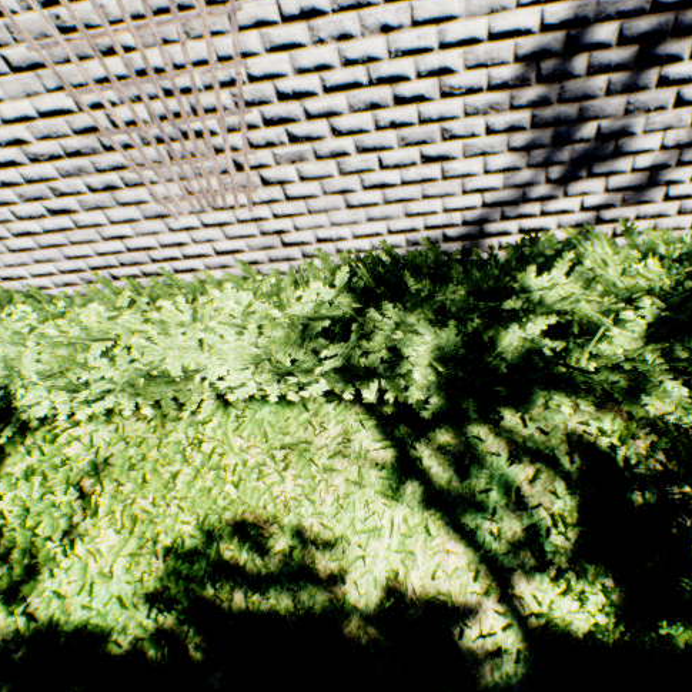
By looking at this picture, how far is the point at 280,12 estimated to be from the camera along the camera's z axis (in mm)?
2409

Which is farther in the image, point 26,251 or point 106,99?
point 26,251

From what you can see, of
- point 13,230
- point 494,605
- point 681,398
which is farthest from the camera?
point 13,230

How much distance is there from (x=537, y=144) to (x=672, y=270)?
112 cm

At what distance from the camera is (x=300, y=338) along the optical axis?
10.1 feet

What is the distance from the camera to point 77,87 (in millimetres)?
2722

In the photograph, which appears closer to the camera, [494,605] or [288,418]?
[494,605]

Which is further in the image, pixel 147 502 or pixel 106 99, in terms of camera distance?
pixel 147 502

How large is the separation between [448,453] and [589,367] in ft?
3.50

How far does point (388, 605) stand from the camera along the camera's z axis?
2676mm

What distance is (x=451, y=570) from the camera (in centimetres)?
262

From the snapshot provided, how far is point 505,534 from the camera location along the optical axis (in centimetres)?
269

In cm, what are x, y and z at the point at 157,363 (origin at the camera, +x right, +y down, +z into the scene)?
(-131, 14, 325)

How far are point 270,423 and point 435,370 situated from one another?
4.18ft

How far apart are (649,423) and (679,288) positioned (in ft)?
2.82

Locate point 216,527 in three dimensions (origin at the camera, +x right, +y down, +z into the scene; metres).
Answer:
(-0.91, 1.30, 3.19)

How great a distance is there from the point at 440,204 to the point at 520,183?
0.51 m

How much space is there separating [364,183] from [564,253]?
1345 millimetres

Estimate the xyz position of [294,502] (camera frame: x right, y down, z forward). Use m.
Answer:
(-0.36, 1.12, 3.17)

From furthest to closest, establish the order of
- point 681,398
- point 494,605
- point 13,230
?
1. point 13,230
2. point 681,398
3. point 494,605

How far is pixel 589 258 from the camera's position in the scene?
2.83 m

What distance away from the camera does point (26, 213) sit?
3322mm

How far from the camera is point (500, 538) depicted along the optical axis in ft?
8.73
